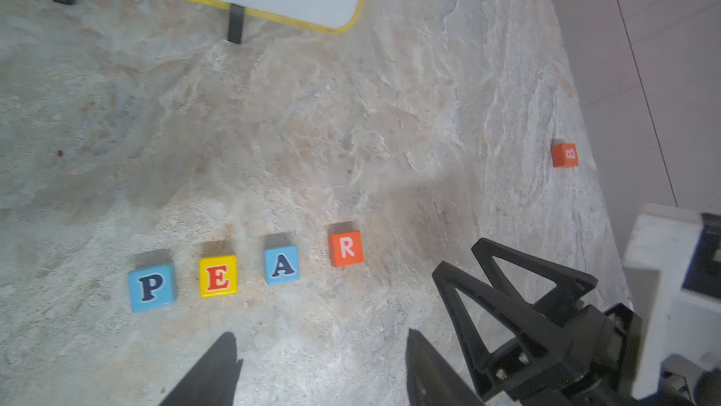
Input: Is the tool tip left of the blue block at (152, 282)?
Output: Nope
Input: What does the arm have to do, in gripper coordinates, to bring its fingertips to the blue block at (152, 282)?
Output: Left: 12.9 cm, down: 6.5 cm, forward: 8.7 cm
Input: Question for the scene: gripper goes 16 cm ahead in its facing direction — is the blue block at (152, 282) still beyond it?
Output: Nope
